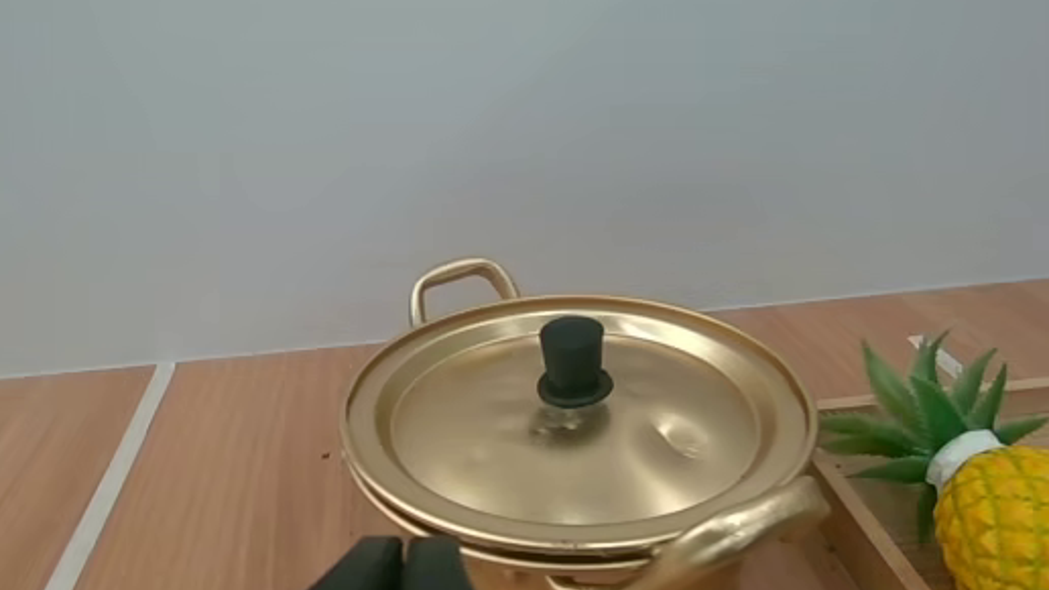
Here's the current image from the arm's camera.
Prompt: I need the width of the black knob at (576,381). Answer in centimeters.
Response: Around 2.0 centimeters, I'd say.

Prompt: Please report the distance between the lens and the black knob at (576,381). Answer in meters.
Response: Close to 0.280 meters.

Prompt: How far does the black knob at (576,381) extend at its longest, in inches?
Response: Maybe 1.3 inches.

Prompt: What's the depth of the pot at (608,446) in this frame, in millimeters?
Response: About 263 millimeters.

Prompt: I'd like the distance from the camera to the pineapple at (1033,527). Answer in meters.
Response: The pineapple at (1033,527) sits about 0.238 meters away.

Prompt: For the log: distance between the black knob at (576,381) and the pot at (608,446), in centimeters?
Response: Estimated: 2.9 centimeters.

